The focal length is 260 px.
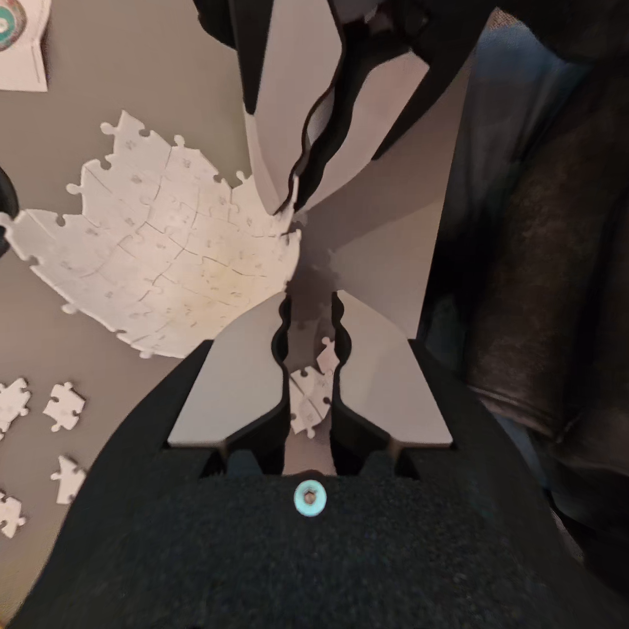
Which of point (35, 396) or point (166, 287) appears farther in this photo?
point (35, 396)

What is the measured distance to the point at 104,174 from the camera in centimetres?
15.2

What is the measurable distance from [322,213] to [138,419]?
16.7cm

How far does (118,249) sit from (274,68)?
13.1cm

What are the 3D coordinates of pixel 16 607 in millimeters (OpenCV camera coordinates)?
(-256, 251, 226)

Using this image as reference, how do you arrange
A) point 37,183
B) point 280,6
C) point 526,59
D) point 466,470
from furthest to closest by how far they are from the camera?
1. point 526,59
2. point 37,183
3. point 280,6
4. point 466,470

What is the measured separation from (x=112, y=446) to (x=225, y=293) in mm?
123

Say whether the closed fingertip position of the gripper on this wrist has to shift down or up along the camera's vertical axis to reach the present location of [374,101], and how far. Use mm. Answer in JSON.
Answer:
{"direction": "up", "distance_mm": 80}

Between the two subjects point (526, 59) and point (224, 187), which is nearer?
point (224, 187)

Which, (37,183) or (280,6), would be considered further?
(37,183)

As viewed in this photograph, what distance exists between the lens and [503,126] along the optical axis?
254 millimetres

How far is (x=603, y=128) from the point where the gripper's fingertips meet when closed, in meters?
0.277

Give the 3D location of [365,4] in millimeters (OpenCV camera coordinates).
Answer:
(19, -115, 98)

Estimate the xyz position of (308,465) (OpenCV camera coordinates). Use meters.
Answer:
(-0.005, 0.115, 0.201)

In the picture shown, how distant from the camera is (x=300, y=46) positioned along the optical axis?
91 mm

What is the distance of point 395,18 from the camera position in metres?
0.097

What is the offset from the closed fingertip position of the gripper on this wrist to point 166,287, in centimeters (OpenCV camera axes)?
(-9.3, -0.7, 2.5)

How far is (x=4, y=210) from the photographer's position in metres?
0.200

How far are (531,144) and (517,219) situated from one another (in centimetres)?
8.1

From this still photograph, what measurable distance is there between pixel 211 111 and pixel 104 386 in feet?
0.740

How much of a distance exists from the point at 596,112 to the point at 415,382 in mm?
302

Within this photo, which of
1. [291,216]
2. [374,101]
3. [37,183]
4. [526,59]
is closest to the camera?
[374,101]

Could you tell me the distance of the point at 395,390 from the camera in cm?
7.5

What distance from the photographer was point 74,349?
210 millimetres

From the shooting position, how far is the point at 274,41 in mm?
89

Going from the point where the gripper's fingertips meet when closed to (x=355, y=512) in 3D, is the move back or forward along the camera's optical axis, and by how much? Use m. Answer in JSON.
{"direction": "back", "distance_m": 0.096}

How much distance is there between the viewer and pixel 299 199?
0.144m
